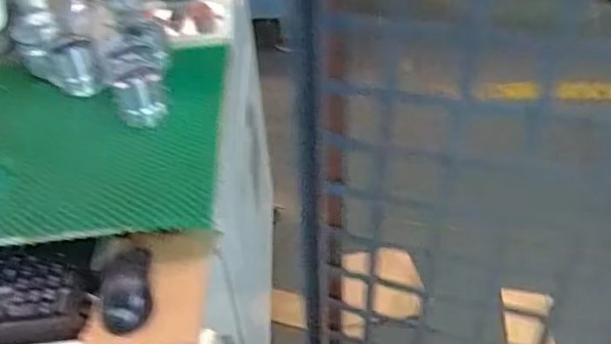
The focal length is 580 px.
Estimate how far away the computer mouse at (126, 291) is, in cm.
70.6
